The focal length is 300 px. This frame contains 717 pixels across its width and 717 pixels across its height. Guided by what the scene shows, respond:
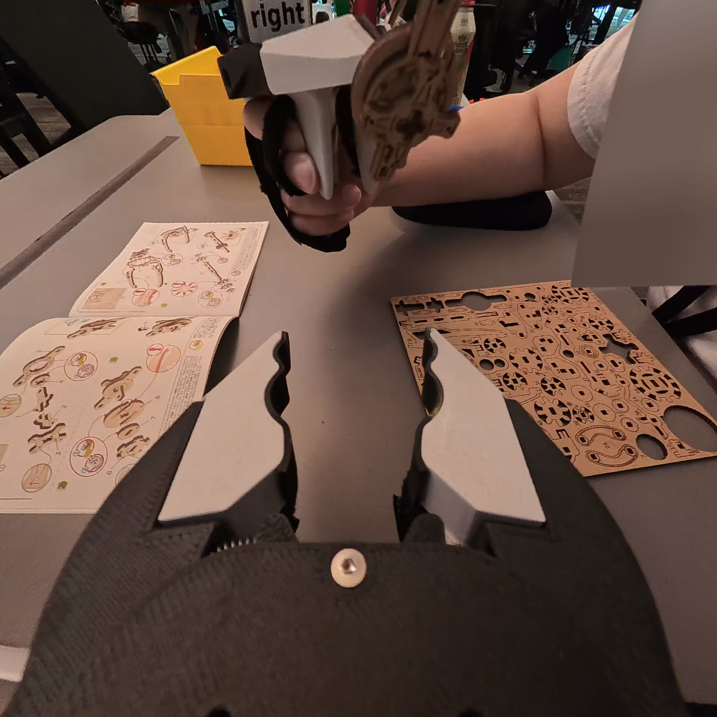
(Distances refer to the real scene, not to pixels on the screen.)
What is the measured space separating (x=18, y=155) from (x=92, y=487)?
2034 millimetres

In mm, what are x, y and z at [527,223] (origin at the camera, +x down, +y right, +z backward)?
(-150, 188, -334)

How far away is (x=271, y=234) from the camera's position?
1.091 feet

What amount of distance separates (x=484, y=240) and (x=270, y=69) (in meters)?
0.27

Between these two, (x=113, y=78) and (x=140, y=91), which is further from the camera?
(x=140, y=91)

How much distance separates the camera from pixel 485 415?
0.09 meters

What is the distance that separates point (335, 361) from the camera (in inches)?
8.87

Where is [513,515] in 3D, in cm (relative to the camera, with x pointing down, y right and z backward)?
(3.2, 3.2, -6.1)

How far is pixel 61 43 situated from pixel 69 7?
146 millimetres

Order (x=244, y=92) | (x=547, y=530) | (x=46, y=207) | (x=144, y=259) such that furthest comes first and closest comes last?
(x=46, y=207) > (x=144, y=259) > (x=244, y=92) > (x=547, y=530)

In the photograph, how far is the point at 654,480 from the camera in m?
0.17

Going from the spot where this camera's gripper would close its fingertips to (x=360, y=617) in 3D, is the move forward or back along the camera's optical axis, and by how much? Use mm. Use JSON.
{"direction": "back", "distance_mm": 108}

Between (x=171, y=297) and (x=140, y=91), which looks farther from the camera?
(x=140, y=91)

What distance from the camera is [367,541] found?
154 millimetres

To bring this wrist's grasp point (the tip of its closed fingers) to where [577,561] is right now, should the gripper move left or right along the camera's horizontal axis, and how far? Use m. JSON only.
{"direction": "right", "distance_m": 0.040}

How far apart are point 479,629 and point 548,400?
194mm

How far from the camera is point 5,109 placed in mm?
1565

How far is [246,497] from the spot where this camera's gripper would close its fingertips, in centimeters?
10.1

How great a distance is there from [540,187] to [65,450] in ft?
1.54

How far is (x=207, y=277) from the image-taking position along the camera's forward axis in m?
0.28

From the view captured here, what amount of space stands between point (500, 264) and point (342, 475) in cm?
25.4

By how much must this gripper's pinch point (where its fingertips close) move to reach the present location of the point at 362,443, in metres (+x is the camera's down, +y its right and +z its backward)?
(0.067, 0.003, -0.033)

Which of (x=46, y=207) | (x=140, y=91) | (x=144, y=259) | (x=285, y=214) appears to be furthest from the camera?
(x=140, y=91)

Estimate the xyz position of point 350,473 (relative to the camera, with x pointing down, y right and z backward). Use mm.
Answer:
(67, -5, -175)

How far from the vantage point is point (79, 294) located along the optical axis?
0.890 feet

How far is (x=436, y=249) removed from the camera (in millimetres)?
316
